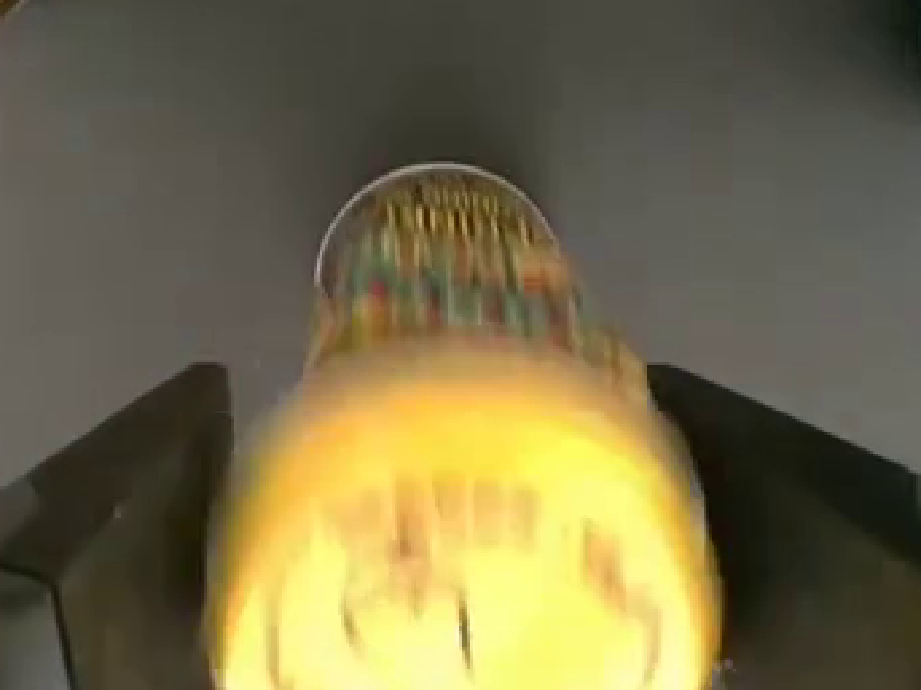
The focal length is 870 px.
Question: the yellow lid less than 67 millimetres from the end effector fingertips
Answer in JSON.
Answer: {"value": true}

